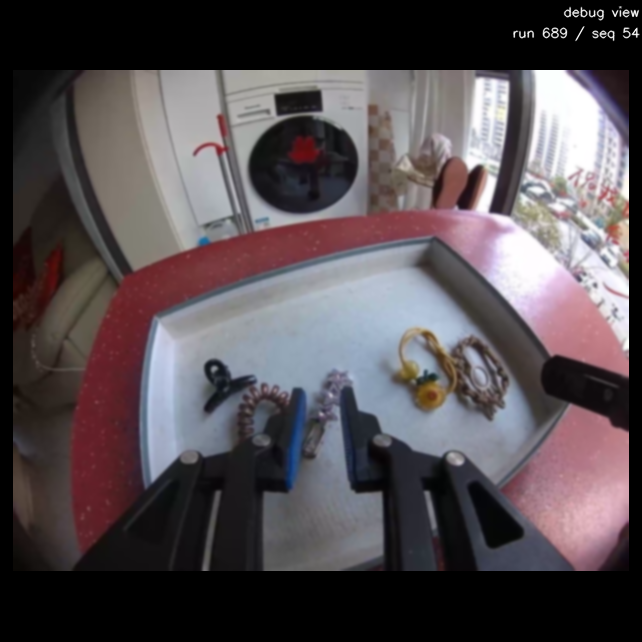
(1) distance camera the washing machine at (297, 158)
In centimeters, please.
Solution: 82.0 cm.
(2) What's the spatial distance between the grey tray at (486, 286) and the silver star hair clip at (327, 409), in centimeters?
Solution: 17.2 cm.
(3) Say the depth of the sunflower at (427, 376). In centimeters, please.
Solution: 14.6 cm.
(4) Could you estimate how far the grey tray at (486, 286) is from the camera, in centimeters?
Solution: 17.4 cm.
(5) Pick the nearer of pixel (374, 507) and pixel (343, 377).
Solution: Pixel (374, 507).
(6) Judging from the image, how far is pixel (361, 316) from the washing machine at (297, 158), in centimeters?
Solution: 97.7 cm.
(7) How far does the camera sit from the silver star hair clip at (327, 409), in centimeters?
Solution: 14.6 cm.
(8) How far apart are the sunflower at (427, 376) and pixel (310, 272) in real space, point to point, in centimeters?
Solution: 12.8 cm.
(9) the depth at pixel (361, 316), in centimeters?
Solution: 19.7 cm.
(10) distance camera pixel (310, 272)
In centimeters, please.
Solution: 20.3 cm.
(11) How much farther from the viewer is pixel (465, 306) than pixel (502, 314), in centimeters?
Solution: 3.4 cm.
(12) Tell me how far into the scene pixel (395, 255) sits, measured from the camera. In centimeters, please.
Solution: 22.1 cm.
